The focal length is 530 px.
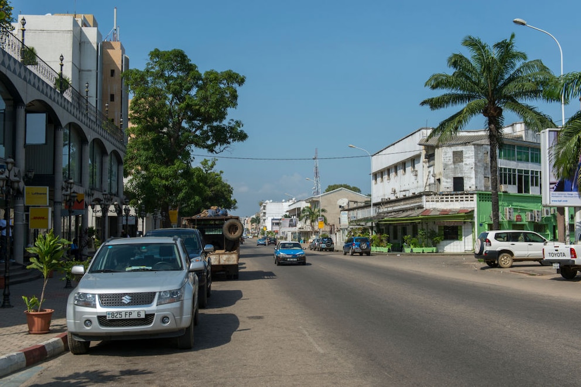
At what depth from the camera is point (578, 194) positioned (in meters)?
22.5

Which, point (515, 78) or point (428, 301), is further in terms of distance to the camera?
point (515, 78)

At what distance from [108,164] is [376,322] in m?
30.7

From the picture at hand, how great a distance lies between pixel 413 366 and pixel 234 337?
11.0ft

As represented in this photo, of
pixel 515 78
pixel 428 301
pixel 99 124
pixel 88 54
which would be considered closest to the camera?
pixel 428 301

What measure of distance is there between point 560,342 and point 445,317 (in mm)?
2869

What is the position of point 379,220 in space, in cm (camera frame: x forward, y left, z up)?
(5084, -860, -259)

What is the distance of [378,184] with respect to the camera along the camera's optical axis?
65812 millimetres

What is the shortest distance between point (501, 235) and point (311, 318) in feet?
58.6

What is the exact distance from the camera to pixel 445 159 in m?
46.3

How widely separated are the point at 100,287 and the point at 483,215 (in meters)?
41.0

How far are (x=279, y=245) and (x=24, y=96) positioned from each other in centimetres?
1680

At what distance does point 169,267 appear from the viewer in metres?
8.99

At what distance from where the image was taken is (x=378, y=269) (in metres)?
26.8

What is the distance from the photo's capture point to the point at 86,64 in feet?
221

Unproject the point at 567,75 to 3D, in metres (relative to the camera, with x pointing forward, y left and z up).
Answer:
(20.62, -10.84, 4.60)

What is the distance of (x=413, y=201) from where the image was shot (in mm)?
46938

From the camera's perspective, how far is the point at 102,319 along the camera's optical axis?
24.4ft

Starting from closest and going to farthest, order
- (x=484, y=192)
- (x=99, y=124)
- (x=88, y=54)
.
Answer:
(x=99, y=124)
(x=484, y=192)
(x=88, y=54)

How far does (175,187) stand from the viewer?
37.7 meters

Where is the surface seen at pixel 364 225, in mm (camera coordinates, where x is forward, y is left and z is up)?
(59500, -8285, -3631)

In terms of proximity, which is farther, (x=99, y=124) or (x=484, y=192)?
(x=484, y=192)

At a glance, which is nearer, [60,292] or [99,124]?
[60,292]
